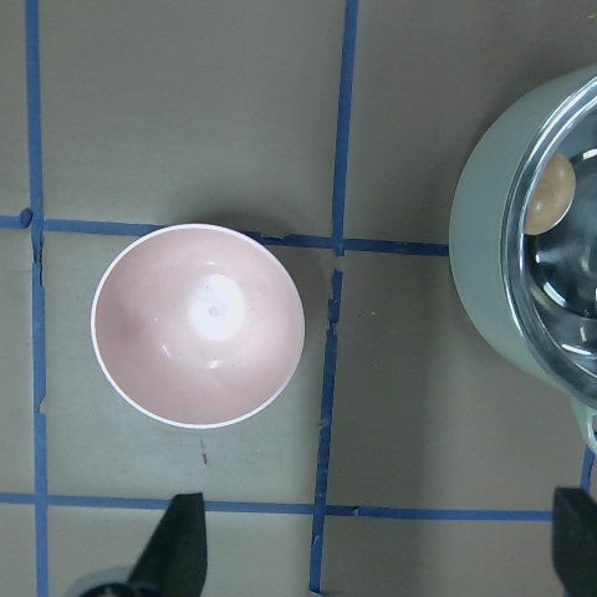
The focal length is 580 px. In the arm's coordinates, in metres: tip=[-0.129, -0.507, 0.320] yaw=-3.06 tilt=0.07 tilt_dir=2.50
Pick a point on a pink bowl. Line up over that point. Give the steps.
Pink bowl: at (198, 322)
Where the gripper would land: (324, 309)
Gap right in the image ≈ -0.102 m
Gap up in the image ≈ -0.007 m
Image right, in the arm's axes = (cos(yaw), sin(yaw)) = (cos(-3.06), sin(-3.06)) = (-0.997, -0.082)
Image up, in the arm's axes = (-sin(yaw), cos(yaw)) = (0.082, -0.997)
Move = gap right × image right + gap up × image up = -0.102 × (-0.997, -0.082) + (-0.007) × (0.082, -0.997) = (0.101, 0.015) m
Target = tip + move = (-0.129, -0.507) + (0.101, 0.015) = (-0.028, -0.492) m
Length of the move = √(0.101² + 0.015²) = 0.102 m
Lined up before moving (within 0.02 m)? 0.102 ≥ 0.02, so no
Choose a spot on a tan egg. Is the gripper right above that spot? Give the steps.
Tan egg: at (552, 199)
Where the gripper would land: (324, 309)
Gap right in the image ≈ 0.159 m
Gap up in the image ≈ 0.088 m
Image right, in the arm's axes = (cos(yaw), sin(yaw)) = (cos(-3.06), sin(-3.06)) = (-0.997, -0.082)
Image up, in the arm's axes = (-sin(yaw), cos(yaw)) = (0.082, -0.997)
Move = gap right × image right + gap up × image up = 0.159 × (-0.997, -0.082) + 0.088 × (0.082, -0.997) = (-0.151, -0.101) m
Target = tip + move = (-0.129, -0.507) + (-0.151, -0.101) = (-0.280, -0.608) m
Length of the move = √((-0.151)² + (-0.101)²) = 0.182 m
Lined up (within 0.02 m)? 0.182 ≥ 0.02, so no
